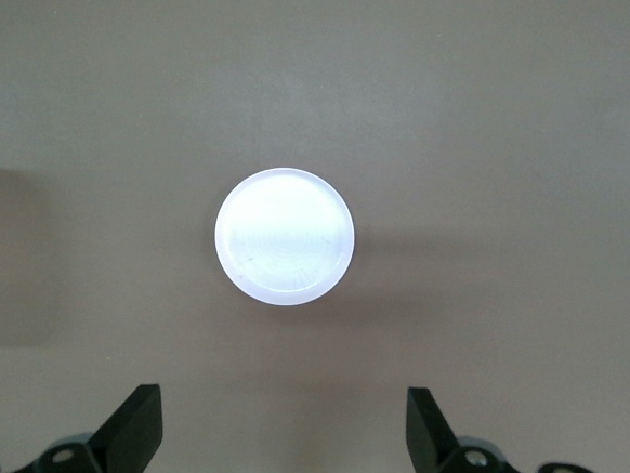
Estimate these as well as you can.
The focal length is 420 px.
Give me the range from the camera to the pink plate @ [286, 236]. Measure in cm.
57.1
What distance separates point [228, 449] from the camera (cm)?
62.3
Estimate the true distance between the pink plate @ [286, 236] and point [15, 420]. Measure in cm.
50.3
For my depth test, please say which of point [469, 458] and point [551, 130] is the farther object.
point [551, 130]
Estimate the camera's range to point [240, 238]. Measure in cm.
57.3
